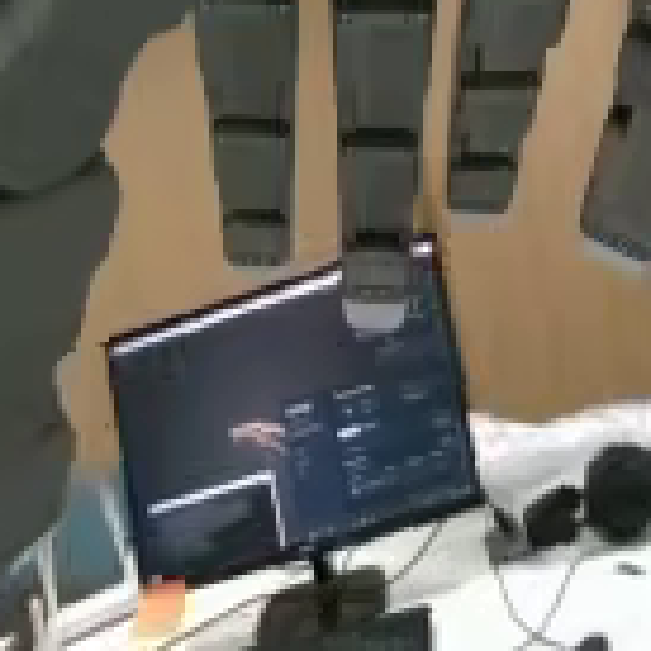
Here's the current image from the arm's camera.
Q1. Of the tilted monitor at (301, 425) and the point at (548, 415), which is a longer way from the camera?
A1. The point at (548, 415).

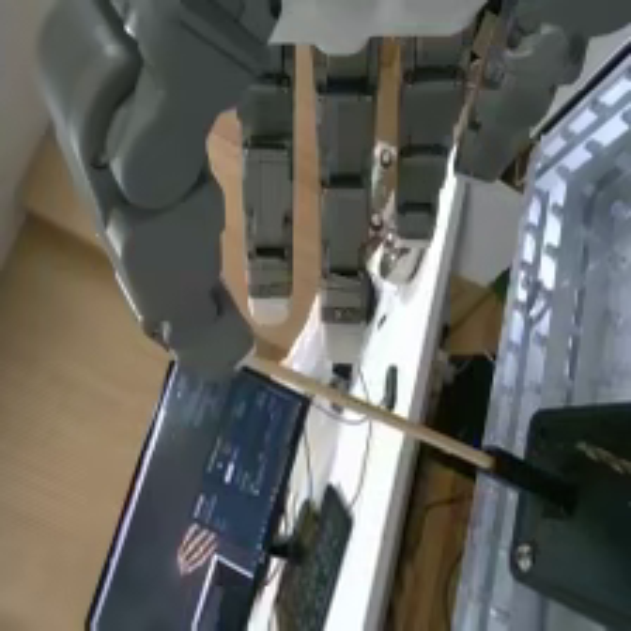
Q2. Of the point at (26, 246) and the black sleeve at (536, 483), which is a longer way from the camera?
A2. The point at (26, 246).

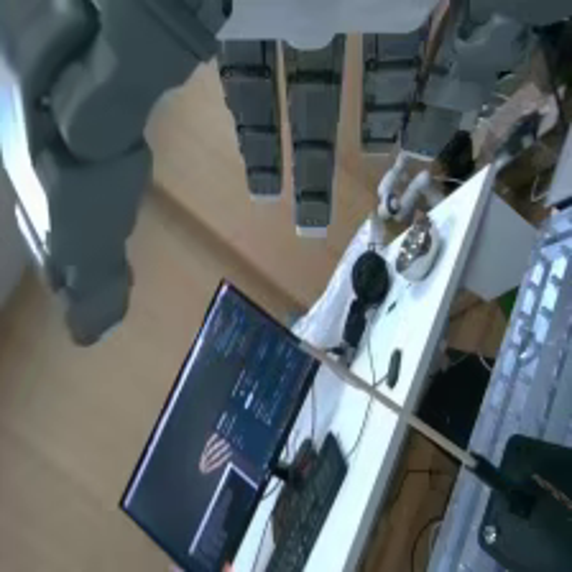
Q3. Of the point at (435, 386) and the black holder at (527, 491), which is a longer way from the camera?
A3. The point at (435, 386).

